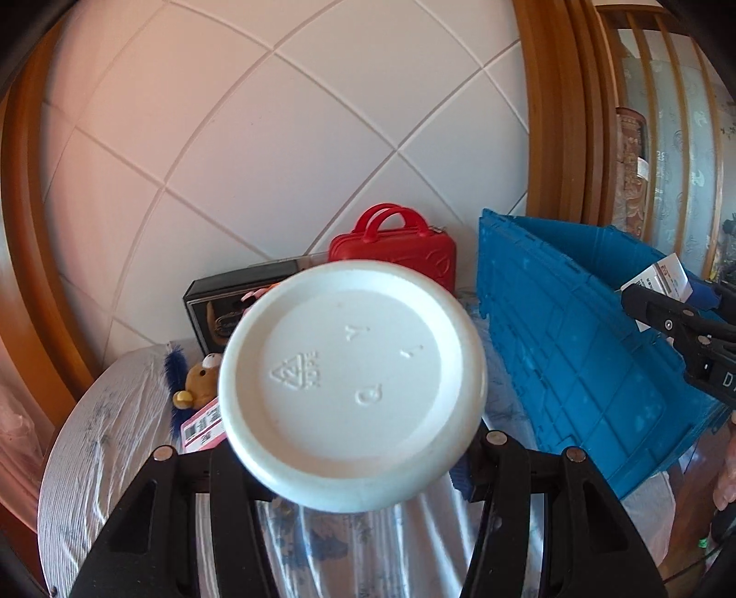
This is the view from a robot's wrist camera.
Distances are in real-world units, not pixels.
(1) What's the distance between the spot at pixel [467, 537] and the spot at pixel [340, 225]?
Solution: 68.6 cm
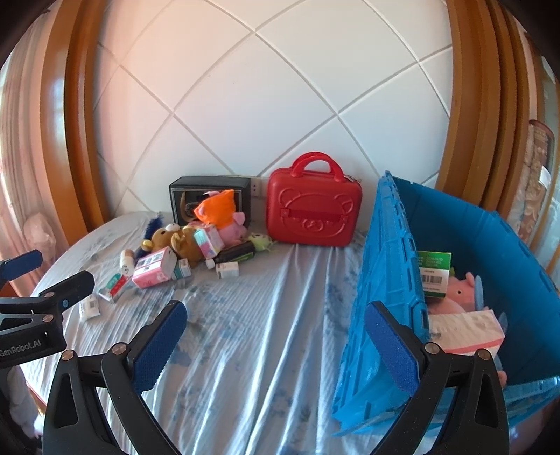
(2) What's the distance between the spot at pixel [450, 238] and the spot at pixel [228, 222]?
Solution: 67.4 cm
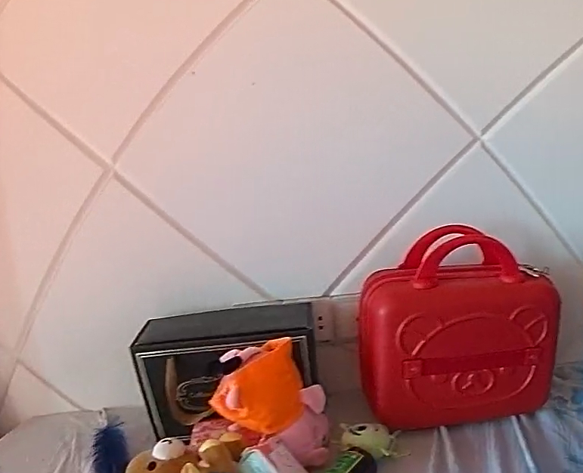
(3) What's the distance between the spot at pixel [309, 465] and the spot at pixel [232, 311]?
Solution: 27.0 cm
